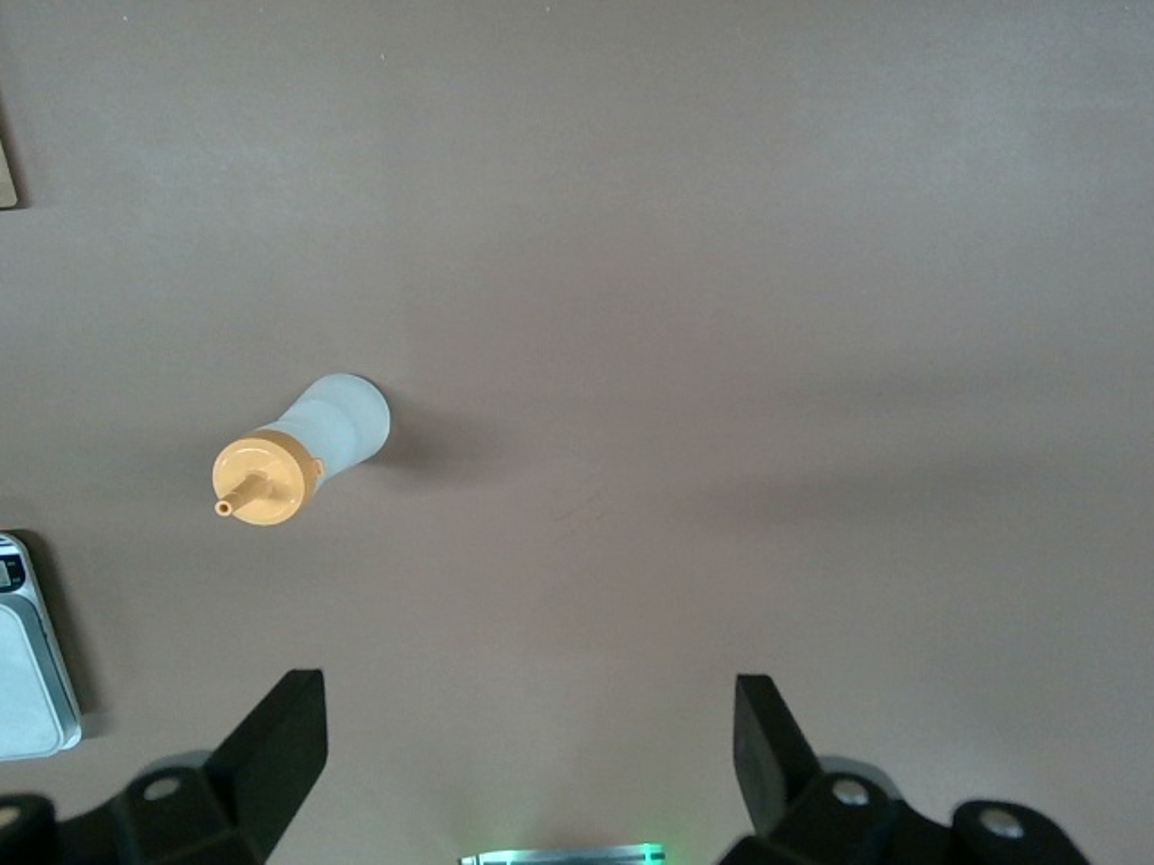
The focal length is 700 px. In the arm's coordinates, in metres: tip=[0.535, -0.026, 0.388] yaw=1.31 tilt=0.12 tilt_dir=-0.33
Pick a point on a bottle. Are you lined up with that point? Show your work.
Bottle: pixel (334, 427)
Spot straight below the gripper: (565, 395)
Gap right in the image ≈ -0.148 m
Gap up in the image ≈ -0.003 m
Image right, in the arm's axes = (cos(yaw), sin(yaw)) = (cos(1.31), sin(1.31)) = (0.258, 0.966)
Image up, in the arm's axes = (-sin(yaw), cos(yaw)) = (-0.966, 0.258)
Move = gap right · image right + gap up · image up = -0.148 · (0.258, 0.966) + (-0.003) · (-0.966, 0.258) = (-0.035, -0.144) m
New position = tip + move = (0.535, -0.026) + (-0.035, -0.144) = (0.500, -0.170) m
Length of the move = √((-0.035)² + (-0.144)²) = 0.148 m
Lined up (within 0.02 m)? 0.148 ≥ 0.02, so no
